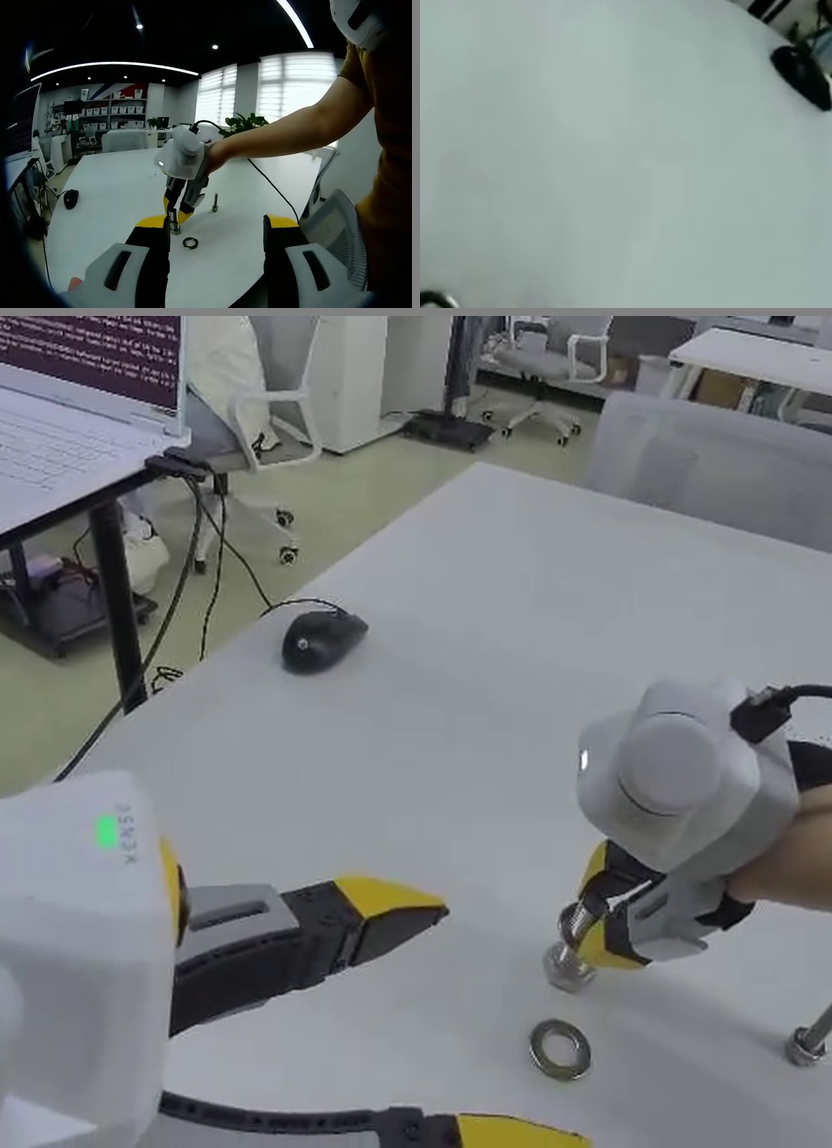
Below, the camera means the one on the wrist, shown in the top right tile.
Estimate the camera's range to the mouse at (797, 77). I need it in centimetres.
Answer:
33.9 cm
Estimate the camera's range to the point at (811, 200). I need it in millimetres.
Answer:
278 mm
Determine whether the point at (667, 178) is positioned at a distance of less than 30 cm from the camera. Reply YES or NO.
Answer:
YES
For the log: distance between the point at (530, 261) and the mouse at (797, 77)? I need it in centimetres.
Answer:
35.5 cm
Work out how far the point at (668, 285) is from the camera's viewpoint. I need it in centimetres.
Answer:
18.2 cm
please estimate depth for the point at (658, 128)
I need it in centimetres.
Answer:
22.7 cm
